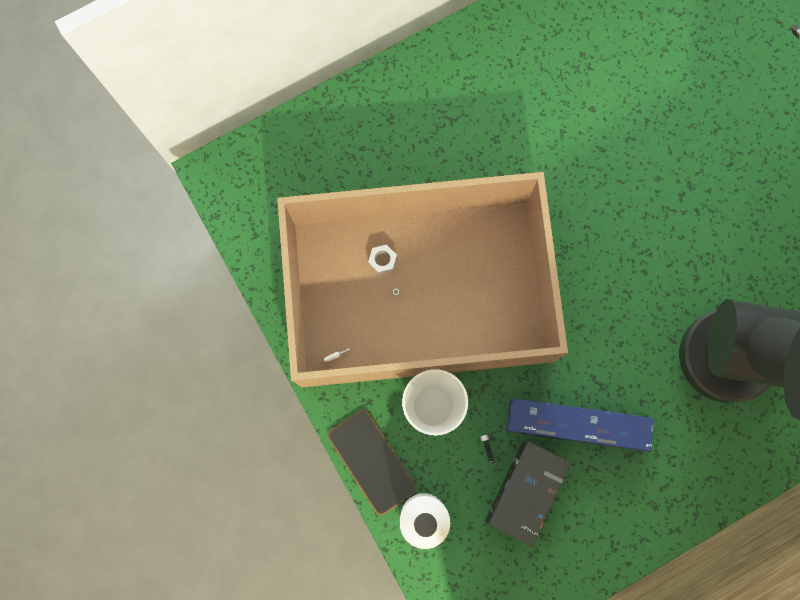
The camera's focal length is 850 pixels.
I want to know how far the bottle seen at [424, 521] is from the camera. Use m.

1.09 meters

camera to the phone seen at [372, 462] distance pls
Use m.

1.25 meters

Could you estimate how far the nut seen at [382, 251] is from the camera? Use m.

1.30 meters

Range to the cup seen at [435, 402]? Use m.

1.27 meters

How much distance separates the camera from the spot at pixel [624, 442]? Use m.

1.22 meters

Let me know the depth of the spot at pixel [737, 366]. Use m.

1.10 meters

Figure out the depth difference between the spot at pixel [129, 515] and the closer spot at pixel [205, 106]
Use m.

0.53 meters

